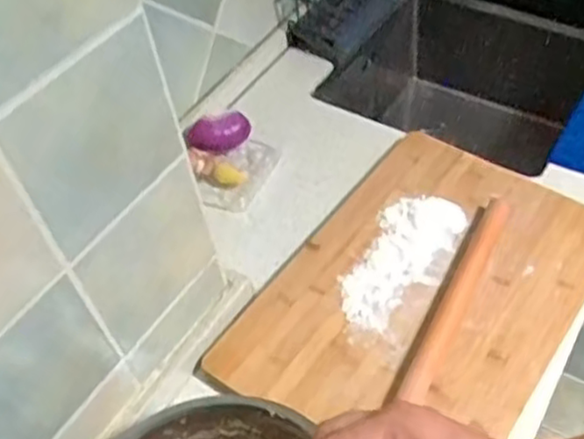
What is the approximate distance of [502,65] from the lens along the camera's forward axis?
1.302 m

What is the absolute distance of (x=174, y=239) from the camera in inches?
26.48

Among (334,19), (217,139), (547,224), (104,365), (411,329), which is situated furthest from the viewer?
(334,19)

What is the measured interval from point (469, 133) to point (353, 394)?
0.746 m

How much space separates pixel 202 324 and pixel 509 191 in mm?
423

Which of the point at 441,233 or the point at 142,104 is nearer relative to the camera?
the point at 142,104

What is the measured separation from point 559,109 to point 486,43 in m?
0.221

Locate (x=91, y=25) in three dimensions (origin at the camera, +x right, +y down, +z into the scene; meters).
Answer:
(-0.134, -0.131, 0.497)

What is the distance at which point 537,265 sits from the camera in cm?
80.9

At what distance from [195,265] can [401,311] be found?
0.238 meters

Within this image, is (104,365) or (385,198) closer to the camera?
(104,365)

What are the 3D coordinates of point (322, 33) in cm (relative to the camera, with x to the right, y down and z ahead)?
(5.2, -30.8, 117.4)

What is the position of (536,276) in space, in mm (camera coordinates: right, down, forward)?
(290, 67, 800)

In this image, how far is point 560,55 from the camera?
1.210 m

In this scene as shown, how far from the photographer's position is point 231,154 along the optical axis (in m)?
1.002

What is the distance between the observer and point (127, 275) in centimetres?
64.0

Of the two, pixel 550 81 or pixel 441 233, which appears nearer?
pixel 441 233

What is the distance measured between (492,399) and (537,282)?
16.6cm

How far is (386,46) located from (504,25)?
0.718 feet

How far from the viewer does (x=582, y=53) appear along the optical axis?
3.894 feet

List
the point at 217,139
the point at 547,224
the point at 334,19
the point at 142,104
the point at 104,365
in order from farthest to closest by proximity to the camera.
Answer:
1. the point at 334,19
2. the point at 217,139
3. the point at 547,224
4. the point at 104,365
5. the point at 142,104

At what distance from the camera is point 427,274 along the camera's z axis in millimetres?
817

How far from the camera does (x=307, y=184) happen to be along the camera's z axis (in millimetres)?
965
